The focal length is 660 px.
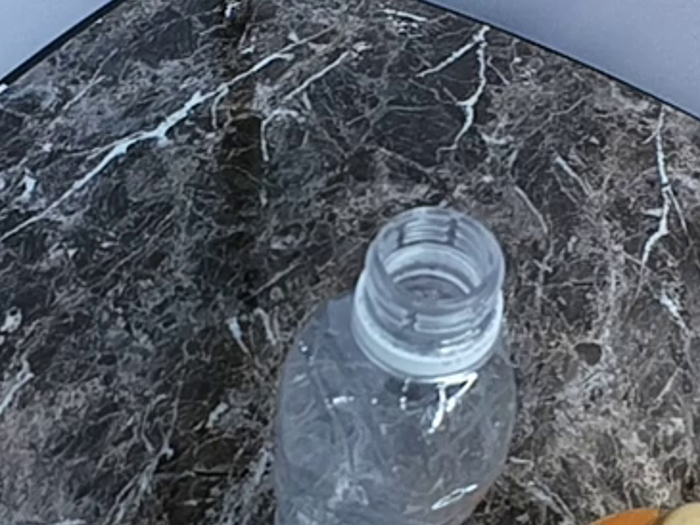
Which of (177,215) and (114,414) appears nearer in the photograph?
(114,414)

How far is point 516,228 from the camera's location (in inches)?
16.41

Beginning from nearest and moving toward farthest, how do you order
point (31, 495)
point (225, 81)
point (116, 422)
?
point (31, 495) < point (116, 422) < point (225, 81)

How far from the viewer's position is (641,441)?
33.3 centimetres

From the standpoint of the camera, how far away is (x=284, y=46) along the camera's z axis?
1.688 ft

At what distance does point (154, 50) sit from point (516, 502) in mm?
422

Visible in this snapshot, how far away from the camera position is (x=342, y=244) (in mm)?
394

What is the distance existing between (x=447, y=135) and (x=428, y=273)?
353mm

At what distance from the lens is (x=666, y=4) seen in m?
0.533

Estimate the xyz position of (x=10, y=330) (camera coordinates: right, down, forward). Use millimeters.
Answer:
(-188, 38, 331)

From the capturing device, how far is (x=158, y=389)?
1.058 ft

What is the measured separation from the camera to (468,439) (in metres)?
0.149

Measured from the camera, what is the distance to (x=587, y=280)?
39.9cm

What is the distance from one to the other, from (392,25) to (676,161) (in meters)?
0.264

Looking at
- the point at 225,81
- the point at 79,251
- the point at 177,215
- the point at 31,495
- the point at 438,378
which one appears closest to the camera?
the point at 438,378

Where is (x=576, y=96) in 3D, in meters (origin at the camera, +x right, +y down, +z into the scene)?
(0.190, -0.136, 0.516)

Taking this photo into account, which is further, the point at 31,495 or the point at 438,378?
the point at 31,495

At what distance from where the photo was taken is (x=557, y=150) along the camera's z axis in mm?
471

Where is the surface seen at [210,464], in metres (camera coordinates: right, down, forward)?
(-0.066, 0.098, 0.302)

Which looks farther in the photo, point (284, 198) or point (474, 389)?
point (284, 198)

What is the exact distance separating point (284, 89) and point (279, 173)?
90mm

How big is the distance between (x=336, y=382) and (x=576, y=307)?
270mm

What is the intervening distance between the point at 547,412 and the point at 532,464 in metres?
0.032
